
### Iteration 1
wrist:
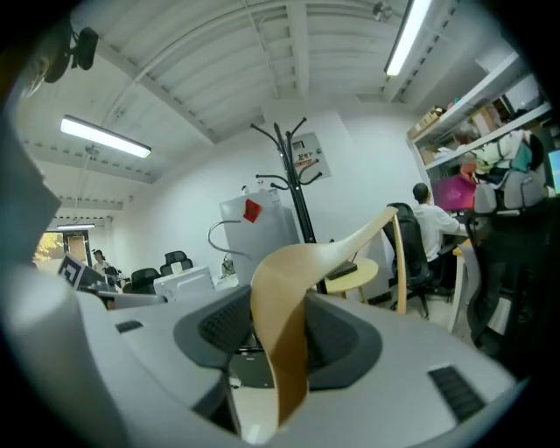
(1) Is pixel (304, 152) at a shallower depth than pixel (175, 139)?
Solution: yes
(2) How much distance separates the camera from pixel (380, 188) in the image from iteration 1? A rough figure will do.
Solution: 1.3 m

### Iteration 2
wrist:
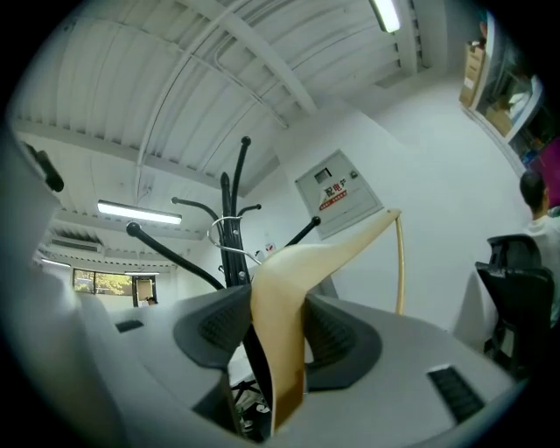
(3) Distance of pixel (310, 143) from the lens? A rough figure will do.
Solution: 1.2 m
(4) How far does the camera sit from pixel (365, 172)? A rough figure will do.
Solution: 0.8 m
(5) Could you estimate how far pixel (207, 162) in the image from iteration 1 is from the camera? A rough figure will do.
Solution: 1.9 m

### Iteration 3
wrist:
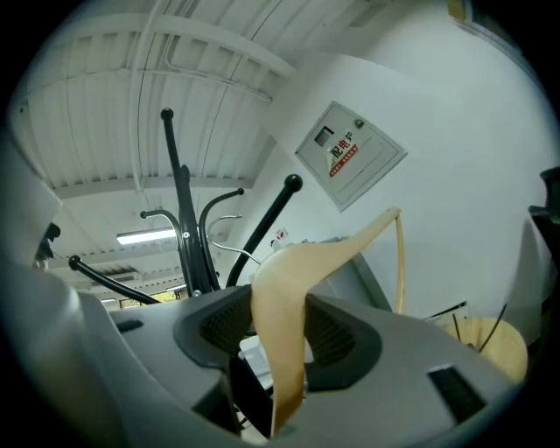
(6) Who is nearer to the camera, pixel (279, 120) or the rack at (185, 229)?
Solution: the rack at (185, 229)
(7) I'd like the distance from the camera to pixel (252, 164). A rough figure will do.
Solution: 1.9 m
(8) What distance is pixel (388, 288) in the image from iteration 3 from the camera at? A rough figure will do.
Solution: 0.6 m
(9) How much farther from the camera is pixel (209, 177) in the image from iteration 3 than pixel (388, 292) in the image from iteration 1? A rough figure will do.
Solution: 0.5 m
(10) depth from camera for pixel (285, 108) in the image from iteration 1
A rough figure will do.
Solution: 1.5 m
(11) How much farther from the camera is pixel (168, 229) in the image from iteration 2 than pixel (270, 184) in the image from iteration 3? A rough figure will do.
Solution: 0.9 m
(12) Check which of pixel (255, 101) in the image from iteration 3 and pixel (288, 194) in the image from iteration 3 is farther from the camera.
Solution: pixel (255, 101) in the image from iteration 3
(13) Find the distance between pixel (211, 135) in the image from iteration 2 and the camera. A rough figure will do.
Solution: 1.2 m
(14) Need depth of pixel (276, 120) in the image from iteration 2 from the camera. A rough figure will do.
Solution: 1.3 m
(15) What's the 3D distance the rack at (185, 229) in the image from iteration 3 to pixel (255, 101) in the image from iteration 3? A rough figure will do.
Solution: 1.6 m
